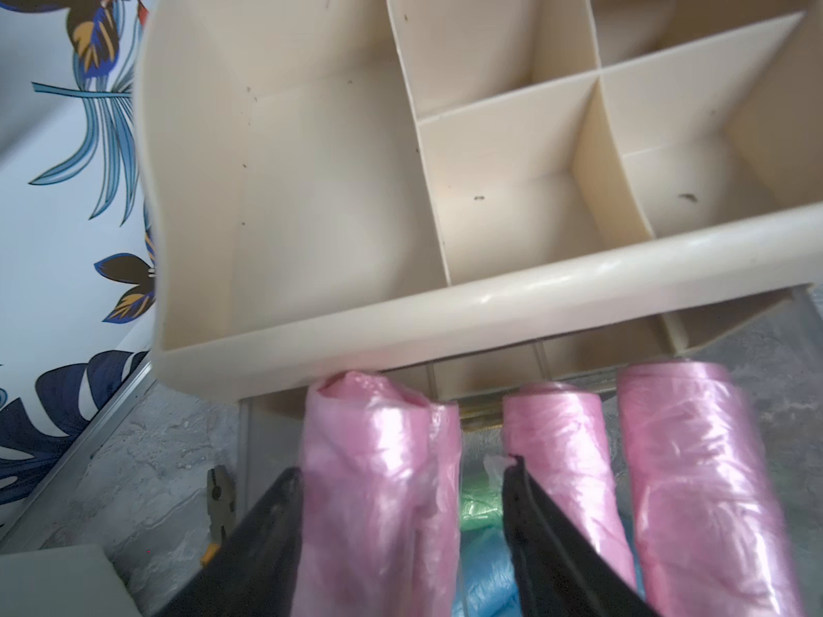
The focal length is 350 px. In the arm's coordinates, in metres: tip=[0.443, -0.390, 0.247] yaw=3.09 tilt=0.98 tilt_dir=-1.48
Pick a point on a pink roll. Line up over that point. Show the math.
Pink roll: at (713, 545)
Going straight down, the gripper lands at: (405, 487)
Offset right in the image: about 0.089 m
Offset up in the image: about -0.015 m
Image right, in the arm's axes = (cos(yaw), sin(yaw)) = (cos(3.09), sin(3.09)) = (-0.999, 0.052)
Image up, in the arm's axes = (-sin(yaw), cos(yaw)) = (-0.052, -0.999)
Move = offset right * image right + offset up * image up = 0.089 * (-0.999, 0.052) + (-0.015) * (-0.052, -0.999) = (-0.088, 0.020) m
Goal = tip + move = (0.443, -0.390) + (-0.088, 0.020) = (0.355, -0.370) m
Distance to move = sqrt((-0.088)^2 + 0.020^2) = 0.090 m
Already lined up (within 0.02 m)? 0.090 >= 0.02, so no
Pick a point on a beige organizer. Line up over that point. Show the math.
Beige organizer: at (490, 174)
Going straight down, the gripper lands at: (405, 487)
Offset right in the image: about 0.033 m
Offset up in the image: about 0.091 m
Image right, in the arm's axes = (cos(yaw), sin(yaw)) = (cos(3.09), sin(3.09)) = (-0.999, 0.052)
Image up, in the arm's axes = (-sin(yaw), cos(yaw)) = (-0.052, -0.999)
Move = offset right * image right + offset up * image up = 0.033 * (-0.999, 0.052) + 0.091 * (-0.052, -0.999) = (-0.038, -0.089) m
Goal = tip + move = (0.443, -0.390) + (-0.038, -0.089) = (0.405, -0.479) m
Distance to move = sqrt((-0.038)^2 + (-0.089)^2) = 0.097 m
Already lined up (within 0.02 m)? 0.097 >= 0.02, so no
